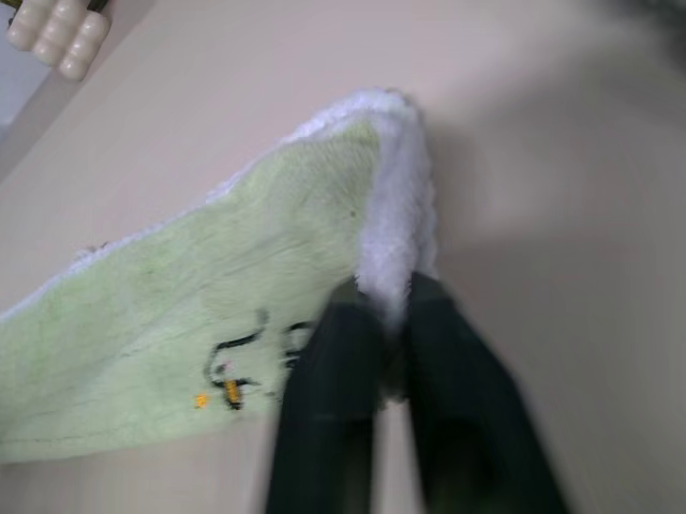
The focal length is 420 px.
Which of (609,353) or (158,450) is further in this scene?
(158,450)

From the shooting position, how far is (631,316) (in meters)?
0.086

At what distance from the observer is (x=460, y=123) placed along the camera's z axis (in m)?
0.124

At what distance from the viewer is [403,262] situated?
0.286 feet

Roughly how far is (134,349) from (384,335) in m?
0.153

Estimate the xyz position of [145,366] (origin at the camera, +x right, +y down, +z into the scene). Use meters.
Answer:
(-0.083, 0.048, 0.182)

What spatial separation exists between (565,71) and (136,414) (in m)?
0.201

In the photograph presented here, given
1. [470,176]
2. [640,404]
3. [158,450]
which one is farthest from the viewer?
[158,450]

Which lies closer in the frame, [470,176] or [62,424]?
[470,176]

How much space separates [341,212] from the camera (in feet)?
0.410

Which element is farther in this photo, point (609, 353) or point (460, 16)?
point (460, 16)

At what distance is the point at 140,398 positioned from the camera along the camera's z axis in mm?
182

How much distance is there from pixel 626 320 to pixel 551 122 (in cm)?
5.3

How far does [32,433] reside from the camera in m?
0.224

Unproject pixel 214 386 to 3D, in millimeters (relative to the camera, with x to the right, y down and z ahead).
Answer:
(-45, 48, 156)

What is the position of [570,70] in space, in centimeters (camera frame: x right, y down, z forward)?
(6.1, -4.9, 11.0)

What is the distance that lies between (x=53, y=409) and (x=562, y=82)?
0.267m

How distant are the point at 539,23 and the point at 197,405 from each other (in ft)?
0.559

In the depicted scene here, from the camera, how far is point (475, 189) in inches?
4.51

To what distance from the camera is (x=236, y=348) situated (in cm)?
15.3

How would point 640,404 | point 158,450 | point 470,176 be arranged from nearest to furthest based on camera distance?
point 640,404 → point 470,176 → point 158,450

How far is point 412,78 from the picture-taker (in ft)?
0.449
